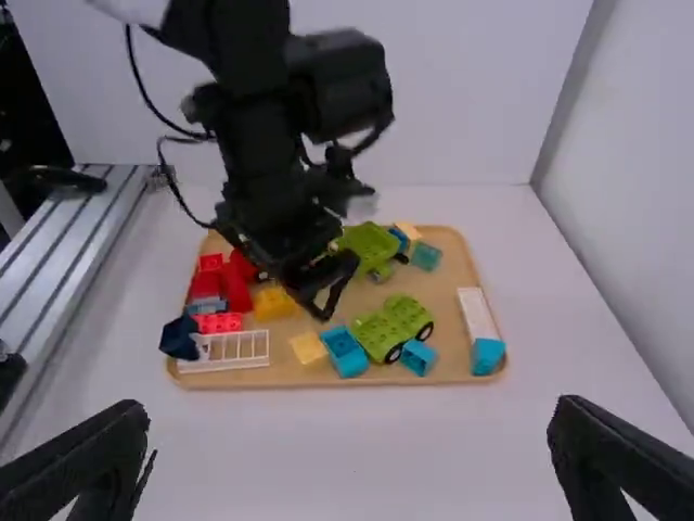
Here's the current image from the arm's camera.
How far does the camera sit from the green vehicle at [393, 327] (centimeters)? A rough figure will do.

In this image, the depth of the green vehicle at [393, 327] is roughly 49 centimeters.

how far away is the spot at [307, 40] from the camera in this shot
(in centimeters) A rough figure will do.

The scene depth at the spot at [307, 40] is 29 centimeters.

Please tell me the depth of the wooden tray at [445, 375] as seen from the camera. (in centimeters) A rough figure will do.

The distance from the camera to the wooden tray at [445, 375] is 47 centimeters.

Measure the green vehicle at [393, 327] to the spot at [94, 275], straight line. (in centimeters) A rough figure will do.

The green vehicle at [393, 327] and the spot at [94, 275] are 38 centimeters apart.

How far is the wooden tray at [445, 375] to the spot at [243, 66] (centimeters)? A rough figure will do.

From the wooden tray at [445, 375] to the spot at [243, 66] it is 36 centimeters.

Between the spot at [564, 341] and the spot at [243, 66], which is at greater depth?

From the camera's viewpoint, the farther of the spot at [564, 341] and the spot at [243, 66] is the spot at [564, 341].

